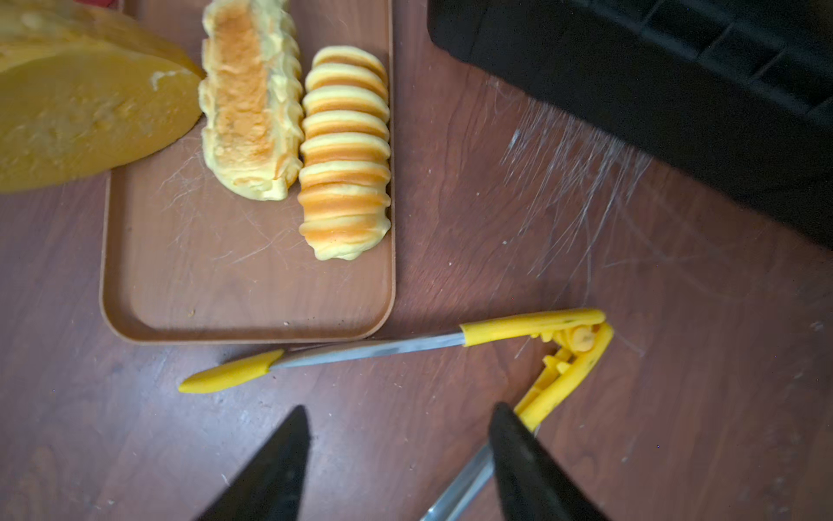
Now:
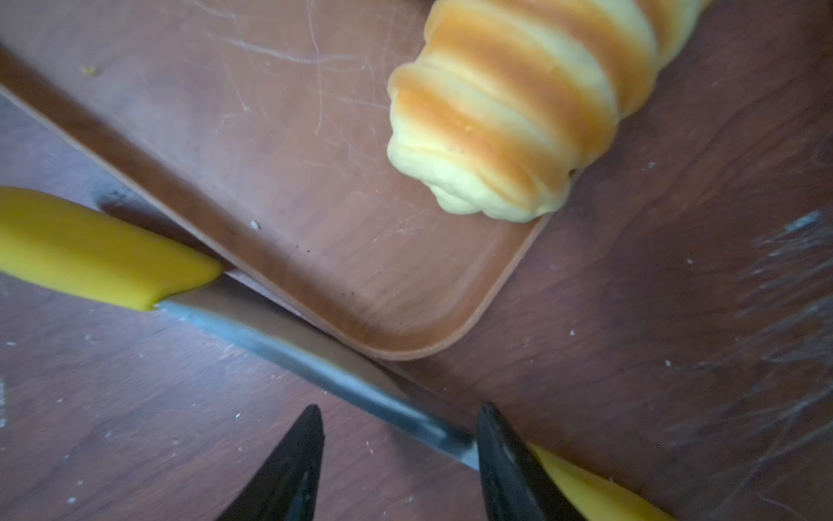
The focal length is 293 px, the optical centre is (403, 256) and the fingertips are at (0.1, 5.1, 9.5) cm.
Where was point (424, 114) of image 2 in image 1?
[316, 237]
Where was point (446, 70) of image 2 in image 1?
[313, 220]
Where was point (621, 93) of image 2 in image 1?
[373, 181]
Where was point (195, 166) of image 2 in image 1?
[249, 319]
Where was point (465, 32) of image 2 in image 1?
[311, 204]
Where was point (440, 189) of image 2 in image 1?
[340, 255]
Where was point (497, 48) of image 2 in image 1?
[322, 203]
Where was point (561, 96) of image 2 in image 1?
[352, 200]
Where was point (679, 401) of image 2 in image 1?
[524, 254]
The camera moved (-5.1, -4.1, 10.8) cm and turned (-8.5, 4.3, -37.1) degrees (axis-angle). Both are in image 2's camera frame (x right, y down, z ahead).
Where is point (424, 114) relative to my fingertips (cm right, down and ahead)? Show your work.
Match in image 1: (316, 237)
Lens distortion: small
With the camera's turn undone = (316, 237) rotated by (8.5, -4.3, 37.1) degrees = (335, 135)
Shift in x = 335 - 424 = -89 px
Pixels from centre = 335 - 403 = -68 px
Depth = (focal length * move right - pixels from centre * move ahead) / shift = (293 * (-5.1) - (-68) * 10.8) / (-89) = (-1494.3 - (-734.4)) / (-89) = -759.9 / (-89) = 8.5 cm
Right of the camera ≈ 0.6 cm
Down from the camera ≈ -3.8 cm
Offset = (right, down, depth) - fingertips = (0.6, -3.8, 8.5) - (0.1, 5.1, 9.5) = (0.5, -8.9, -1.0) cm
Between the fingers? no
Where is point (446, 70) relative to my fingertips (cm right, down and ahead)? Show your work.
Match in image 1: (313, 220)
Lens distortion: small
With the camera's turn undone = (313, 220) rotated by (8.5, -4.3, 37.1) degrees = (343, 118)
Shift in x = 343 - 446 = -103 px
Pixels from centre = 343 - 403 = -60 px
Depth = (focal length * move right - pixels from centre * move ahead) / shift = (293 * (-5.1) - (-60) * 10.8) / (-103) = (-1494.3 - (-648)) / (-103) = -846.3 / (-103) = 8.2 cm
Right of the camera ≈ 1.2 cm
Down from the camera ≈ -4.8 cm
Offset = (right, down, depth) - fingertips = (1.2, -4.8, 8.2) - (0.1, 5.1, 9.5) = (1.1, -9.9, -1.3) cm
Between the fingers? no
